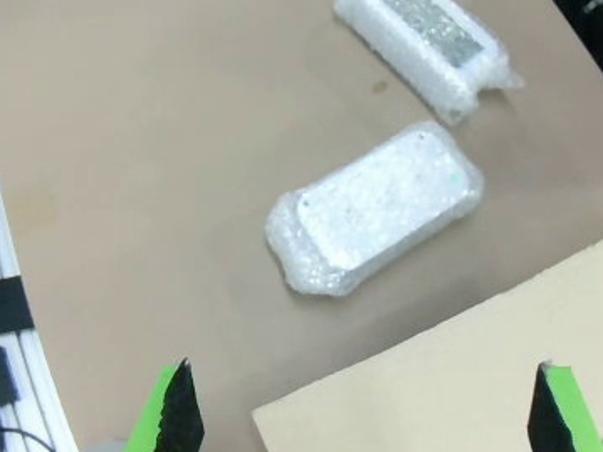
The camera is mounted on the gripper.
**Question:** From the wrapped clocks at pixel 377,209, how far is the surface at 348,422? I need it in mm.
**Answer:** 176mm

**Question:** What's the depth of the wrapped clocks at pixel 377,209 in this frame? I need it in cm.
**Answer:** 45.6cm

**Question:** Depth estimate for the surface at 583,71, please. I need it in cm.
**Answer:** 57.7cm

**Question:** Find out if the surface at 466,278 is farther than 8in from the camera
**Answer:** yes

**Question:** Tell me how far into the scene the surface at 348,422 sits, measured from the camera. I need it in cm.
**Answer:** 33.6cm

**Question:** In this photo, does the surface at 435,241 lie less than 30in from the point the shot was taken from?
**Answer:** yes

